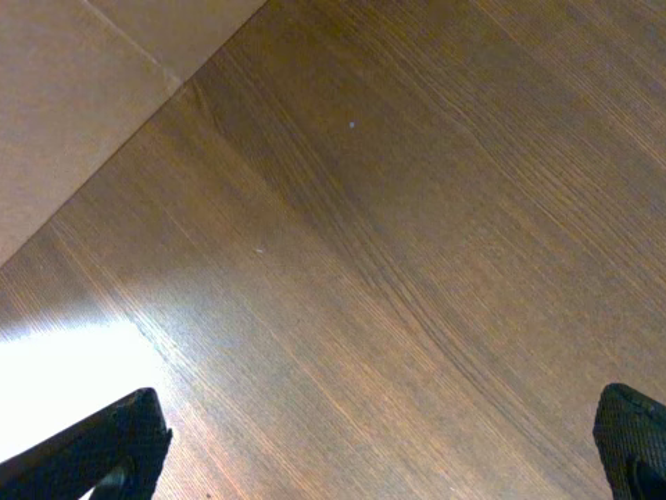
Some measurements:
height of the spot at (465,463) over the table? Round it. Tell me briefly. Its height is 0.00 meters.
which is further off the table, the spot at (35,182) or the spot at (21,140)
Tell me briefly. The spot at (21,140) is higher.
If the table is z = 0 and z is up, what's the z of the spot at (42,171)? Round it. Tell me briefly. Its height is 0.05 meters.
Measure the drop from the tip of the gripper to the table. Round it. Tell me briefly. The drop is 0.34 meters.
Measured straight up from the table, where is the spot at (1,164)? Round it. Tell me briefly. Its height is 0.09 meters.
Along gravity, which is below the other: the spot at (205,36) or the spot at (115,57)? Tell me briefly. The spot at (205,36) is lower.
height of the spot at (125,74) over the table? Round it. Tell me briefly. Its height is 0.06 meters.
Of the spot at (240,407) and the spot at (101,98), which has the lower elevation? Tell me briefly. The spot at (240,407) is lower.
